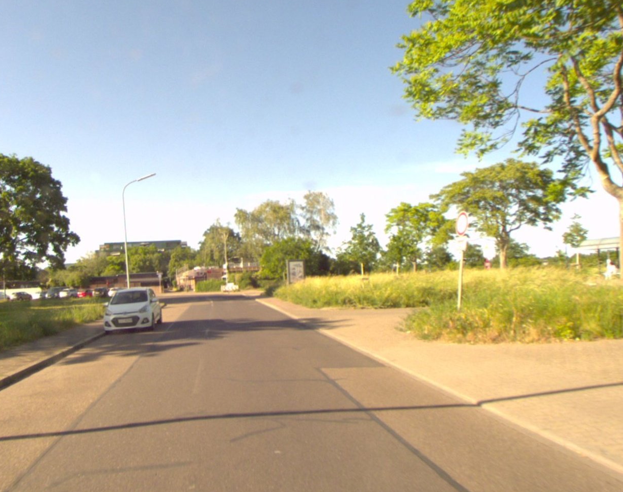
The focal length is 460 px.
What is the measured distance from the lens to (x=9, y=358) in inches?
388

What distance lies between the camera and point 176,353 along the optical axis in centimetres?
1030

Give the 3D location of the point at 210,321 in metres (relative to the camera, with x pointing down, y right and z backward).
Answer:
(3.04, -4.16, -18.24)

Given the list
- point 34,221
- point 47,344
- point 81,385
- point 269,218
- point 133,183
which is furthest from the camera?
point 269,218

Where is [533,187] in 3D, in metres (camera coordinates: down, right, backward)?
(-5.77, 22.05, -55.50)

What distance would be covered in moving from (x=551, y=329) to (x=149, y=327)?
10.8 meters

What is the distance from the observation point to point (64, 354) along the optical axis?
1048cm

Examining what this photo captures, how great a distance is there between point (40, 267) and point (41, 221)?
4127 mm

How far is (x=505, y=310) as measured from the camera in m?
11.4

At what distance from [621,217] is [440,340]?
580 centimetres

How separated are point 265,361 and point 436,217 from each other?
183 feet

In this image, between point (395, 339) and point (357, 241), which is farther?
point (357, 241)

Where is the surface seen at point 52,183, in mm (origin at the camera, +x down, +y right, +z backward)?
(-5616, -22553, -37126)

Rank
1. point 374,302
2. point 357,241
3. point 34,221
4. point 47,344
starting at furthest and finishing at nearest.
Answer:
point 34,221
point 357,241
point 374,302
point 47,344

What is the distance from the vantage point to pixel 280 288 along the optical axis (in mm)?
37627

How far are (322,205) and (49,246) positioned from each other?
4027cm

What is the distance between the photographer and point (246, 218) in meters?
64.1

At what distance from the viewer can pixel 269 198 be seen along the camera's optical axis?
67.5 meters

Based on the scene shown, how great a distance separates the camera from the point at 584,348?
32.2ft

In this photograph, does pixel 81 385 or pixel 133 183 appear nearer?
pixel 81 385

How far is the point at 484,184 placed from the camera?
5014 cm

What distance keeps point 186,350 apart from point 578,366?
295 inches

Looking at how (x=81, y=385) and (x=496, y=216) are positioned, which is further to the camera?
(x=496, y=216)
